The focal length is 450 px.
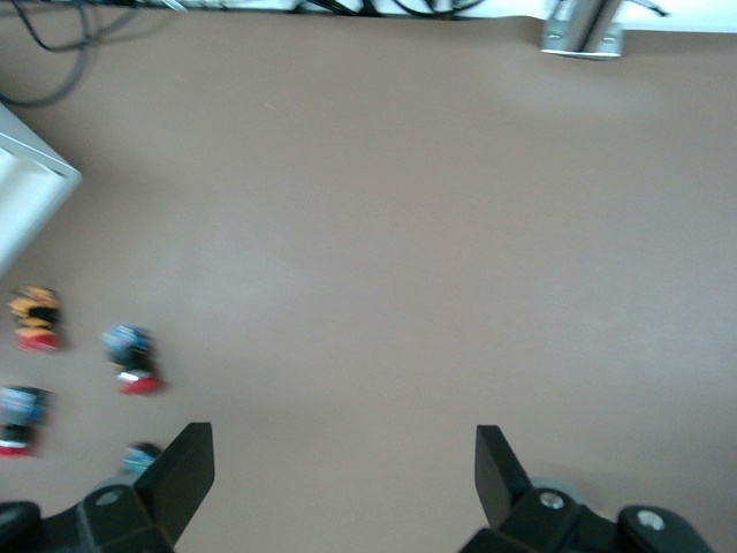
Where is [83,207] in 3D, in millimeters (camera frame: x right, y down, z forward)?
(-383, -98, 587)

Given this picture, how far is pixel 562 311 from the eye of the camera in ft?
1.554

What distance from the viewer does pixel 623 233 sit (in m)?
0.474

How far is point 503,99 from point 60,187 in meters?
0.575

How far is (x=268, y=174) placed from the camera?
550 mm

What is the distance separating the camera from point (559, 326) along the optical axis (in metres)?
0.472

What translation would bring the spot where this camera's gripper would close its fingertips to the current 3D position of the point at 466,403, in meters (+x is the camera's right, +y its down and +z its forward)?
(0.112, 0.068, 0.312)

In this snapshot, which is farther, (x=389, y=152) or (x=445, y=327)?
(x=389, y=152)

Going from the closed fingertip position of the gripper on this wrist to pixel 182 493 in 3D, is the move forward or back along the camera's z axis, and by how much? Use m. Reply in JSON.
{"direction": "back", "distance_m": 0.037}

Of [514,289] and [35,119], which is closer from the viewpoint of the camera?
[514,289]

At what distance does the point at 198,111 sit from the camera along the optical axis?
57.8cm

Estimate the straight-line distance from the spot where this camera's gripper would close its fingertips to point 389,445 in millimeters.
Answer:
340

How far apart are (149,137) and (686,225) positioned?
650 millimetres

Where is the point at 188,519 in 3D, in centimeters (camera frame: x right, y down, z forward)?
(-5.5, 7.1, 13.2)

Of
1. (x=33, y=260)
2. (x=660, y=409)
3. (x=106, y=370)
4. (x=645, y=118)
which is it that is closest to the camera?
(x=660, y=409)

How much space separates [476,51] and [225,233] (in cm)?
37.3

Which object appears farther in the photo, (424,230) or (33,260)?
(33,260)

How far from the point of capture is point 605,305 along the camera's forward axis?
46.7cm

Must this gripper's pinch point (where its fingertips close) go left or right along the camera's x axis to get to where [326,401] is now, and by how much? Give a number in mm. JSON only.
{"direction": "left", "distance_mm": 41}

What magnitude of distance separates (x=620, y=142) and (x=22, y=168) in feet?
2.299

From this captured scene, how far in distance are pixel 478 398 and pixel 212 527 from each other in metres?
0.333

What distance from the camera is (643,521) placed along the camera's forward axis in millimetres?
95

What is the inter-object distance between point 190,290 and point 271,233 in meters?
0.123

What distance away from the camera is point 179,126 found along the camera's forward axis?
0.580 metres

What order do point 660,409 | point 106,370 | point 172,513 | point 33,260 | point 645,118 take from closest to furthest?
point 172,513 < point 660,409 < point 645,118 < point 106,370 < point 33,260

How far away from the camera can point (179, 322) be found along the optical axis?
54.3 cm

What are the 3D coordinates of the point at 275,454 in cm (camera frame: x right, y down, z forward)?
(-10.9, 19.5, 50.2)
